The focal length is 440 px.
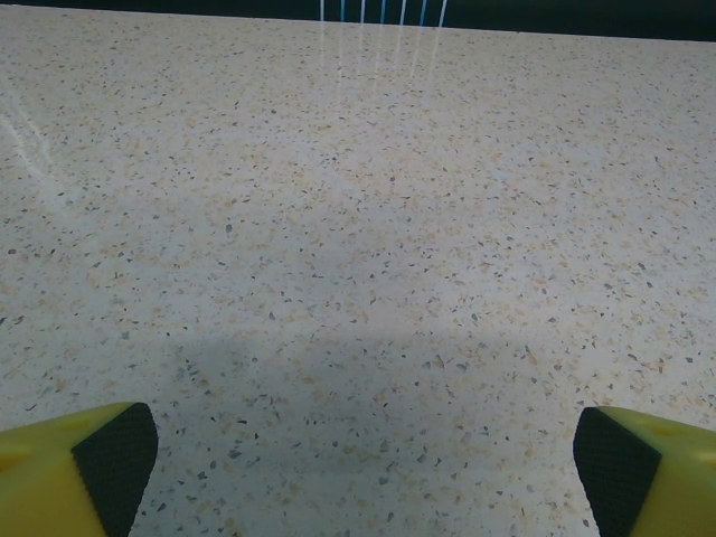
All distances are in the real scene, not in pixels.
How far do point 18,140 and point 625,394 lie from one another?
13.58 inches

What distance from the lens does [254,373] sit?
0.570 ft

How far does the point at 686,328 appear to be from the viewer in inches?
7.87

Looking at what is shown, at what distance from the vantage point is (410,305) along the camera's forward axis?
198 millimetres

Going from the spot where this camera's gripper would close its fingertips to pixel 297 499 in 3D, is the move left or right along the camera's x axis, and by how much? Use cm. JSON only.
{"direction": "left", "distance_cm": 2.2}

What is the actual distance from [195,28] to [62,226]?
0.752 feet

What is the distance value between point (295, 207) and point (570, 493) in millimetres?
176

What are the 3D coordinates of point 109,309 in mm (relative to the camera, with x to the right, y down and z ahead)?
(-108, 18, 188)

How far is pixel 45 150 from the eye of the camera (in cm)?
25.0

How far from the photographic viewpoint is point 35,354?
0.567 feet

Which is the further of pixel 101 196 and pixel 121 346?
pixel 101 196

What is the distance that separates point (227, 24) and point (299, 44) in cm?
7.0

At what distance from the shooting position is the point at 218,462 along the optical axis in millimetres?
152

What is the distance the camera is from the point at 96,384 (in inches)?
6.57

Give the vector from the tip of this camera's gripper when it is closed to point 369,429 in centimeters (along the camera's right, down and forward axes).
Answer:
(0.3, 2.6, 7.0)

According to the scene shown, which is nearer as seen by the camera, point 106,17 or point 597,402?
point 597,402

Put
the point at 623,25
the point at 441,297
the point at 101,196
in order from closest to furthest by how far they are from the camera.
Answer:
the point at 441,297 → the point at 101,196 → the point at 623,25

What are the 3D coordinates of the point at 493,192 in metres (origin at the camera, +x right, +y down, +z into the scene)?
(0.078, -0.043, 0.251)

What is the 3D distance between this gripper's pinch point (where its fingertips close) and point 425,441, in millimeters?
78

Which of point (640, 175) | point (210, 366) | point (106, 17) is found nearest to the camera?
point (210, 366)

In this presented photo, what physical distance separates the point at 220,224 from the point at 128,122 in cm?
11.3

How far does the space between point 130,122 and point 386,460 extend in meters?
0.251

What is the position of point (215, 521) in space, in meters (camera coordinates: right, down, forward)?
(-0.047, 0.083, 0.141)

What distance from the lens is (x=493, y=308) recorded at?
7.89 inches

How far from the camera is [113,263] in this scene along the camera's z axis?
0.666 feet

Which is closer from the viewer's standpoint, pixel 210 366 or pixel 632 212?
pixel 210 366

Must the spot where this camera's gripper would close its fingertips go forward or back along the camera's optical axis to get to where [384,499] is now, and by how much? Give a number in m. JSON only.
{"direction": "forward", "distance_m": 0.055}
